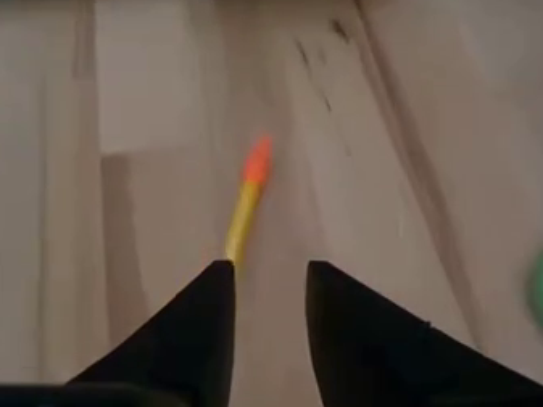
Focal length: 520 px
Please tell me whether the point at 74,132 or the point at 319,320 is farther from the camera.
point at 74,132
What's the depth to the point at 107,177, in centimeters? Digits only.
23.1
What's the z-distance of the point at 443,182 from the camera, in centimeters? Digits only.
23.8
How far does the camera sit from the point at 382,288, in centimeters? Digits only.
21.4
